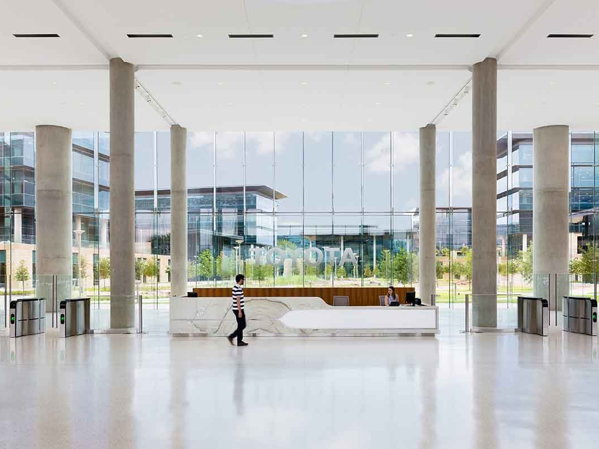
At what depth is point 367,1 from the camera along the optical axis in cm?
1226

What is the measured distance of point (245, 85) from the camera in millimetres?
18404

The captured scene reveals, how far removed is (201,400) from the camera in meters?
7.21

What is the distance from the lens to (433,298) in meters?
19.3

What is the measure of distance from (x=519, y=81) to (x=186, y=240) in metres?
14.7

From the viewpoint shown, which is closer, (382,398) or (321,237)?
(382,398)

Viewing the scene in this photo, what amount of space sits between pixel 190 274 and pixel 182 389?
20.3m

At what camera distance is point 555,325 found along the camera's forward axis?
54.8ft

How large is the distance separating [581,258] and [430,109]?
37.3 feet

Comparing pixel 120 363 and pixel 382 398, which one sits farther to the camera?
pixel 120 363

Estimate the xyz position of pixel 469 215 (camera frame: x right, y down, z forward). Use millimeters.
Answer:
(8665, -442, 28890)

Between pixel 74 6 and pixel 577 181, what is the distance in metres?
23.7

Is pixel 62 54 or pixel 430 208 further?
pixel 430 208

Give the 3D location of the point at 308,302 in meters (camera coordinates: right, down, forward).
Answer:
(0.22, 1.93, 14.12)

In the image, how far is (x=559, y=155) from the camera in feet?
75.7

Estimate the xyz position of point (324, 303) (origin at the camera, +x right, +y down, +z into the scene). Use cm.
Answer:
(62, 198, 1423)

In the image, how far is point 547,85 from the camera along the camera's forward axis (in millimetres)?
17989

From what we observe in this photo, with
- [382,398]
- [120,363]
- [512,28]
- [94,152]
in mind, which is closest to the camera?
[382,398]

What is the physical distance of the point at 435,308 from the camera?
1423 cm

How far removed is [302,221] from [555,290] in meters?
12.7

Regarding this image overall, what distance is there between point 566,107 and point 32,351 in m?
18.8

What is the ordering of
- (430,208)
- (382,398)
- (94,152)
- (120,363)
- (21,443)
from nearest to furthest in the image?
(21,443)
(382,398)
(120,363)
(430,208)
(94,152)

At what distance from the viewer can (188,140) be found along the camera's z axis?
28.6 metres
